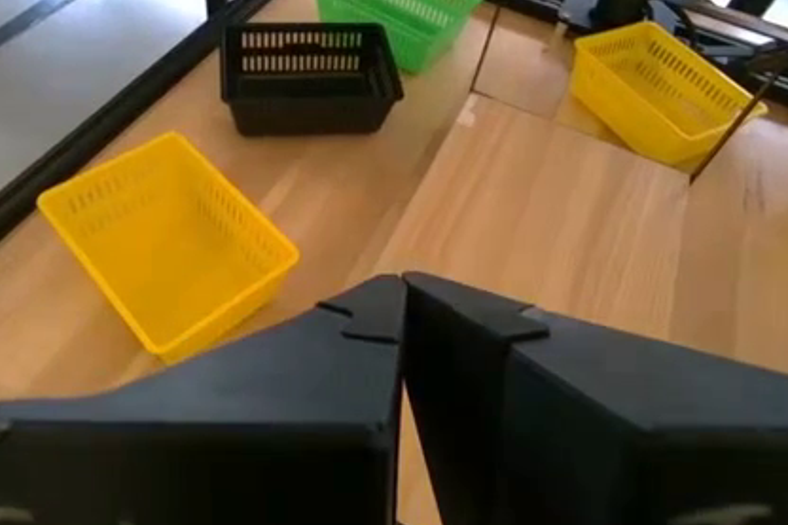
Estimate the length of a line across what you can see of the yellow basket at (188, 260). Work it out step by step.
Real size ≈ 11.8 cm
Opposite edges: (102, 288), (233, 188)
Size in pixels = √((233 − 102)² + (288 − 188)²) = 165 px
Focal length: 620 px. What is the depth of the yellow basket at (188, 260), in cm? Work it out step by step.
Depth = focal length × real size ÷ size in pixels = 620 × 11.8 ÷ 165 = 44.3 cm
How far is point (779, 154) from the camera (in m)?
0.594
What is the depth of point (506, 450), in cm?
5.9
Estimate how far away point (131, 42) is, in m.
1.932
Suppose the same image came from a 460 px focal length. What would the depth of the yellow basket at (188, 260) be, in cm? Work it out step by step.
Depth = focal length × real size ÷ size in pixels = 460 × 11.8 ÷ 165 = 32.9 cm
